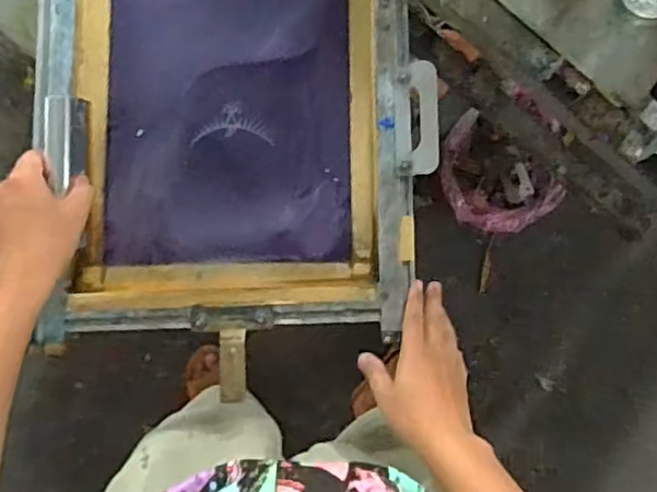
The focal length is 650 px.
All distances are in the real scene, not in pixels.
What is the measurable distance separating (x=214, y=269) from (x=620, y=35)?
49.2 cm

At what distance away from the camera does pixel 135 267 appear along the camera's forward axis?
2.424ft

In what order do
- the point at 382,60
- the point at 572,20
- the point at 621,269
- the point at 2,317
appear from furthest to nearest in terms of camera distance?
1. the point at 621,269
2. the point at 382,60
3. the point at 572,20
4. the point at 2,317

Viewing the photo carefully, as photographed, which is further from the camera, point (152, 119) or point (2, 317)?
point (152, 119)

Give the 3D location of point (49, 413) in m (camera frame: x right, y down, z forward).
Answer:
(-0.550, 0.323, 1.408)

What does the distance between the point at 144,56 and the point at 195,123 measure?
94mm

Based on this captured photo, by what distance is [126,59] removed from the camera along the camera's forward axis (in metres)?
0.731

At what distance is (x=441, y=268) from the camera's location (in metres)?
1.499

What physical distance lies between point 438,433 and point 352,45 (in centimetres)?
41.8

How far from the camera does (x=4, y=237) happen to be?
1.772 feet

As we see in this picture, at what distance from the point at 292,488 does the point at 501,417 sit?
1125 millimetres

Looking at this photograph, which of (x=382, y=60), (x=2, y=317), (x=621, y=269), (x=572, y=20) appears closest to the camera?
(x=2, y=317)

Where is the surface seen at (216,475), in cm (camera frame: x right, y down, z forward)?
(-7.6, 15.7, 49.2)

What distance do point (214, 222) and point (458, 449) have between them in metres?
0.358

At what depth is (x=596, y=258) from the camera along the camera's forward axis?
139.0 cm

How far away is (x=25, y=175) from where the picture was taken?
0.556 metres

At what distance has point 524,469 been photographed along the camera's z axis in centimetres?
144.6

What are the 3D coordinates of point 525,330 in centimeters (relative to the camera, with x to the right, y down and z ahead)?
(43.8, 18.2, 145.8)

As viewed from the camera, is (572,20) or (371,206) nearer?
(572,20)

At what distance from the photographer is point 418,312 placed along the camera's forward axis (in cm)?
66.9

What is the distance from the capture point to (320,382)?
50.94 inches

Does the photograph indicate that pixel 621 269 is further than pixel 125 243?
Yes

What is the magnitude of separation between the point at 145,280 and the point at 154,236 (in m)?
0.048
